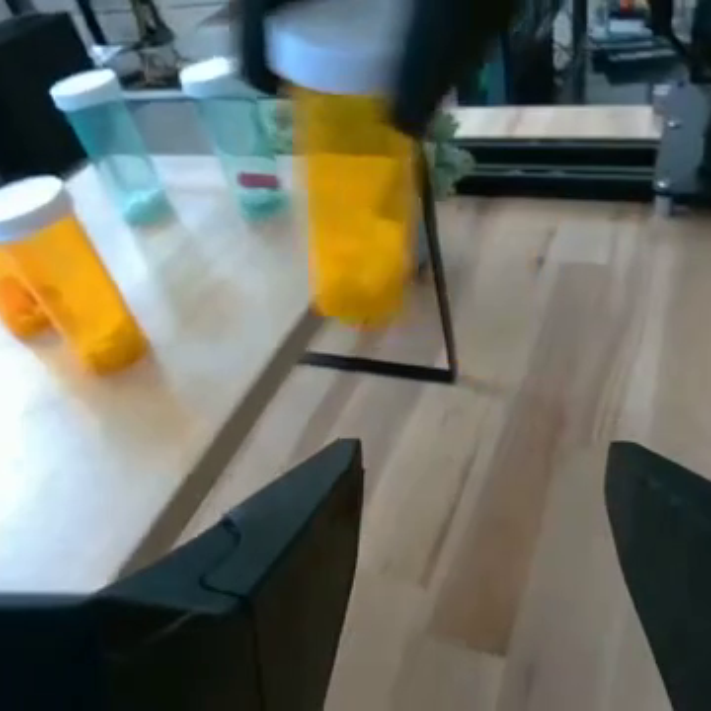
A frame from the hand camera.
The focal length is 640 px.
If the camera were level and pointing due south, would the yellow-orange medicine bottle at (24, 218) be toward the east or west?
=> east
Which half of the photo, right or left, would you crop off to get rid of the yellow-orange medicine bottle at (24, 218)?
=> left
In OpenGL-style texture coordinates with v = 0 at the bottom of the image, which has the smaller v, the yellow-orange medicine bottle at (24, 218) or the white ribbed cap at (85, 89)?
=> the yellow-orange medicine bottle
Suppose another picture is butted against this photo's left edge. Is the white ribbed cap at (85, 89) nearer that shared border than the opposite edge?
=> yes
In a depth map where nearer surfaces are rendered brighter, which of the yellow-orange medicine bottle at (24, 218) or the white ribbed cap at (85, 89) would appear brighter?
=> the yellow-orange medicine bottle
